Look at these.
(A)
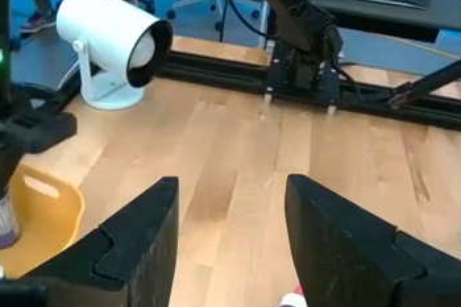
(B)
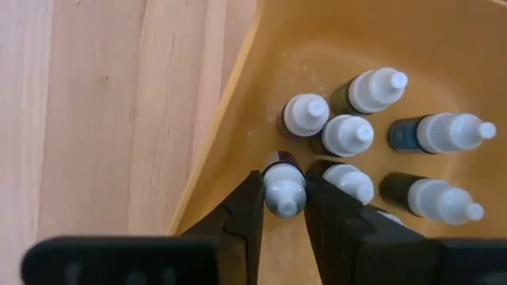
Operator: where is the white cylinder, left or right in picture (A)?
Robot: left
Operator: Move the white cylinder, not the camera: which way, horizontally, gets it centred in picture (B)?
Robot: left
